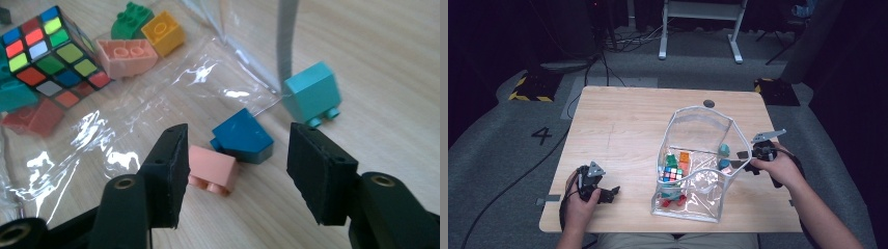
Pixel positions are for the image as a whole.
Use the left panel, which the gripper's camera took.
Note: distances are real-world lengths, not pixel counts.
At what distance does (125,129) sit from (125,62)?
0.198 feet

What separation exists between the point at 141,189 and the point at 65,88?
195mm

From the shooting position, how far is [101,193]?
184mm

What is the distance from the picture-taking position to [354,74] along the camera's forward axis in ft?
0.61

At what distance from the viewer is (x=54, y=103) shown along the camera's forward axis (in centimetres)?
21.2

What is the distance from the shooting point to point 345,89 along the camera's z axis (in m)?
0.18

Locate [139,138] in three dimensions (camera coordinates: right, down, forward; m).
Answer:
(-0.070, 0.012, 0.198)

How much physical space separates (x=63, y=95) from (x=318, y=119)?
0.739ft

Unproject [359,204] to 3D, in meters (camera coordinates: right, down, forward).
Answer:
(0.042, 0.024, 0.067)

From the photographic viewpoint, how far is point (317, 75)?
6.14 inches

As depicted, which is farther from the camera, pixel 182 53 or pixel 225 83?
pixel 182 53

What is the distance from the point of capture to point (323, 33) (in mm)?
207

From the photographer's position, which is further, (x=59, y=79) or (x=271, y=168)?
(x=59, y=79)

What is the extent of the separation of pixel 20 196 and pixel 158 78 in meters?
0.16

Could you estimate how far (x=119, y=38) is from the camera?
231mm

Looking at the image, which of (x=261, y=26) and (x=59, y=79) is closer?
(x=59, y=79)

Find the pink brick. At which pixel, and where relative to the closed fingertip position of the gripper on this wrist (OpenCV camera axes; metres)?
(213, 170), offset (-0.013, 0.022, 0.030)

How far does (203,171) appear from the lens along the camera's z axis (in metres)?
0.14
